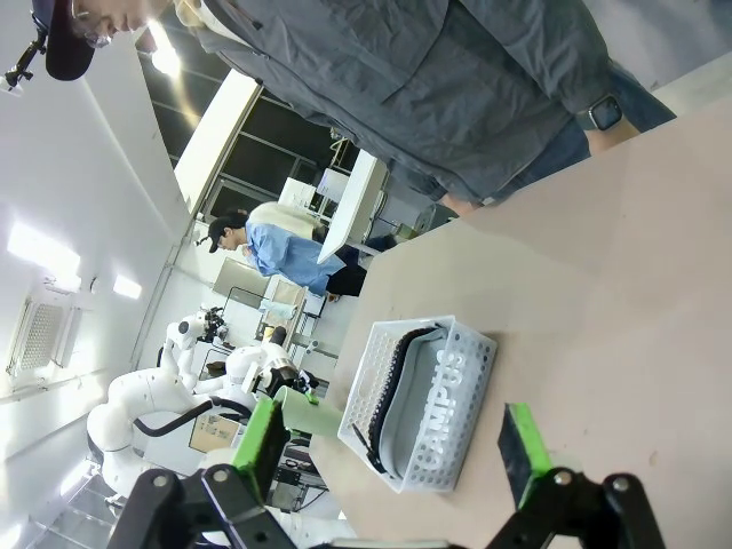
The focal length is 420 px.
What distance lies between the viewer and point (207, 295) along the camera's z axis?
611.5 cm

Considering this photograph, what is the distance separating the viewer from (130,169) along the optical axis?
11.986 feet

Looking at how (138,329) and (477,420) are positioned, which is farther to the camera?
(138,329)

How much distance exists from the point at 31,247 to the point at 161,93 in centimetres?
432.3

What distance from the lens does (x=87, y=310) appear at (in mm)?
3554

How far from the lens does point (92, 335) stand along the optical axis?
3.904 meters

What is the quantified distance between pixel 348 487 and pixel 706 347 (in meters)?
0.726

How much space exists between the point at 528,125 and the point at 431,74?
0.481 ft

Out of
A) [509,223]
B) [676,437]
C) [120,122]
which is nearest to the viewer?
[676,437]

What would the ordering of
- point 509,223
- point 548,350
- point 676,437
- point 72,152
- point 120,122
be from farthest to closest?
point 120,122
point 72,152
point 509,223
point 548,350
point 676,437

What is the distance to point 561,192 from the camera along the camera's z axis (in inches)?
19.54

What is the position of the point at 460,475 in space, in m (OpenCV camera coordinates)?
(0.129, 0.239, 0.483)

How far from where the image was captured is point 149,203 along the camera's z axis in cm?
454.5

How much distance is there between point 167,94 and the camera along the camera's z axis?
554.8 cm

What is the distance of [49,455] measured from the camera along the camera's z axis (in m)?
3.252

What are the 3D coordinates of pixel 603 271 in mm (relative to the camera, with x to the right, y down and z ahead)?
(250, -16, 378)

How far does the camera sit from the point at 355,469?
801mm

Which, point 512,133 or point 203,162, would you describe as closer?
point 512,133

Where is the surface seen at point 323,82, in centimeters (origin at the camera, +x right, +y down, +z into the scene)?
(-4.5, -25.8, 48.4)

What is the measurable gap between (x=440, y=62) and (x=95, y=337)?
15.597 ft

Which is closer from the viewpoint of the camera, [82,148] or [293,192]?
[82,148]

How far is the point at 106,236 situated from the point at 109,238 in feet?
0.240

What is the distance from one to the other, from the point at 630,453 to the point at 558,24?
1.337 ft
